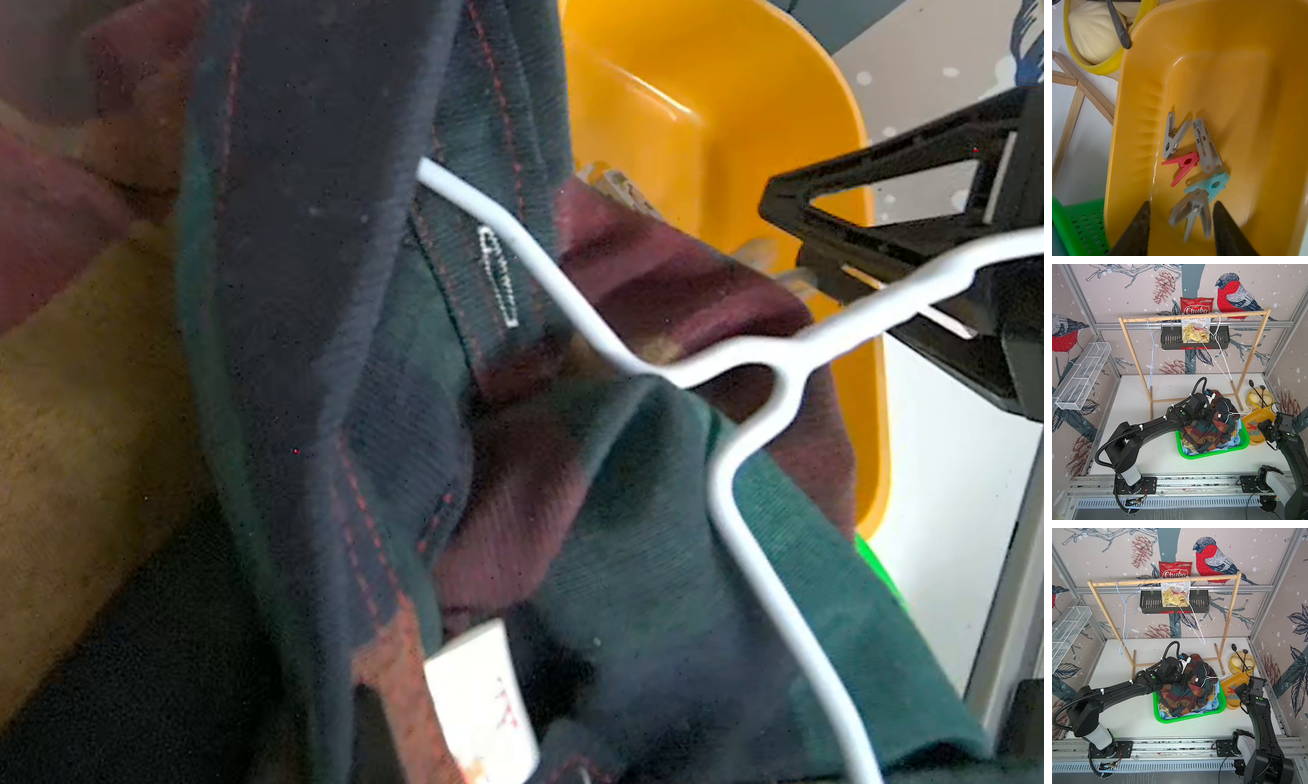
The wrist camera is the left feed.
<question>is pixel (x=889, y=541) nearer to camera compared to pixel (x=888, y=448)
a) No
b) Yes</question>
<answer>a)</answer>
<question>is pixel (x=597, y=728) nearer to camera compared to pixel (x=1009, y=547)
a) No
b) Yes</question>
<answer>b)</answer>
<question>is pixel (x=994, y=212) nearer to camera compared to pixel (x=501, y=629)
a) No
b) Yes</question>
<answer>a)</answer>
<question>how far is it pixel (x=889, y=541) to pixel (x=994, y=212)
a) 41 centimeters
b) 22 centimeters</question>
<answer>b)</answer>
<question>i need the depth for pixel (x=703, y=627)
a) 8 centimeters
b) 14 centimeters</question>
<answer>b)</answer>
